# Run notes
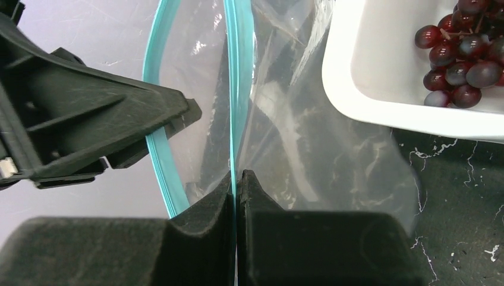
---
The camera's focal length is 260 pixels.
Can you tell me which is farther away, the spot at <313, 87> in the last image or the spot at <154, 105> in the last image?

I'd go with the spot at <313, 87> in the last image.

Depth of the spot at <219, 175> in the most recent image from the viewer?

It's roughly 0.549m from the lens.

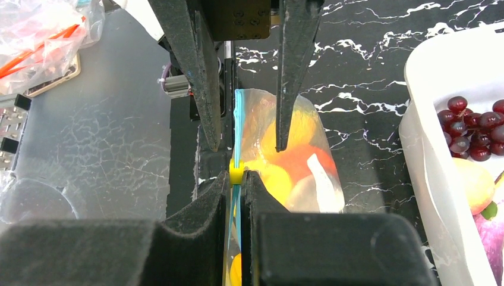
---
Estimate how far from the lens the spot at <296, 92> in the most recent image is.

That's 0.137m.

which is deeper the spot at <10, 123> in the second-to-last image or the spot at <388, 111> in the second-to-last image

The spot at <388, 111> in the second-to-last image is more distant.

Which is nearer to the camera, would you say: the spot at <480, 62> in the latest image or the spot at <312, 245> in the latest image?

The spot at <312, 245> in the latest image is in front.

